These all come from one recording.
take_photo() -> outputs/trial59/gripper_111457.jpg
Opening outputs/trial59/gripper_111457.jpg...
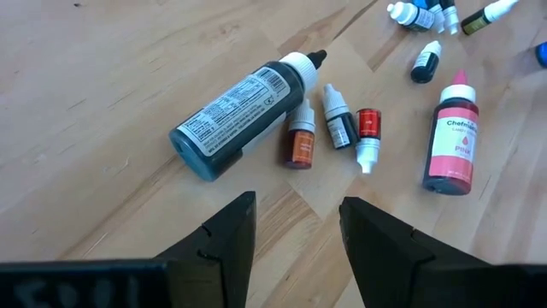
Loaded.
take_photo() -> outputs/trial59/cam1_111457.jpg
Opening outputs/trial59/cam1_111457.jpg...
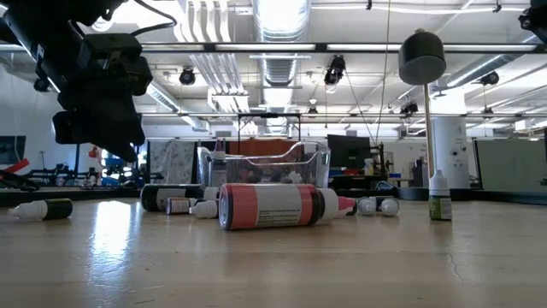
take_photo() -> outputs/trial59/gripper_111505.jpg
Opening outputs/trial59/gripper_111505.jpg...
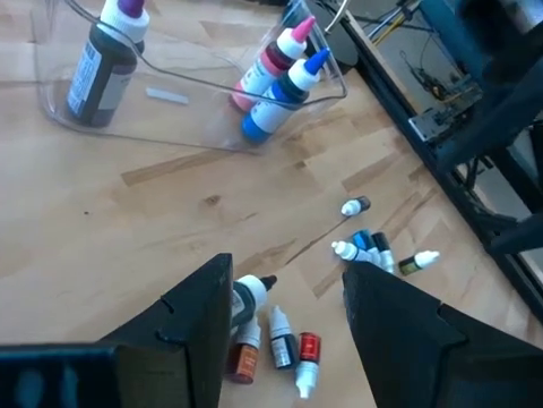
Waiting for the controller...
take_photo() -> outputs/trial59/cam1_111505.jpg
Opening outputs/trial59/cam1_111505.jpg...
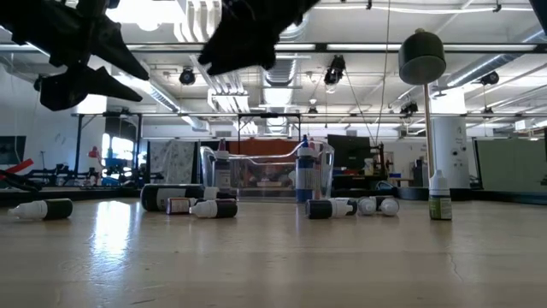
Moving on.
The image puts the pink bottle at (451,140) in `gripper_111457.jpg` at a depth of twenty-three centimetres.
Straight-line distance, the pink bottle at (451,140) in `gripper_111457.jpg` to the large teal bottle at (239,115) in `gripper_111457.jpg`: nineteen centimetres.
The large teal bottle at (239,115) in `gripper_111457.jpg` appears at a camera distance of fifteen centimetres.
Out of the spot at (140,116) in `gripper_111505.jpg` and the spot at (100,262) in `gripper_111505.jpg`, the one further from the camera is the spot at (140,116) in `gripper_111505.jpg`.
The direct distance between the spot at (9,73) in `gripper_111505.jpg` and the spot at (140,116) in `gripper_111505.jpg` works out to ten centimetres.
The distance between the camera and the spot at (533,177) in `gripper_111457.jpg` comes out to thirty-five centimetres.
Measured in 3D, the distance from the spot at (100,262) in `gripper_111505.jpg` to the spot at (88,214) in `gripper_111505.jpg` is four centimetres.
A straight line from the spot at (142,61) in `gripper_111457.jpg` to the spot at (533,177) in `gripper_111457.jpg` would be forty-six centimetres long.
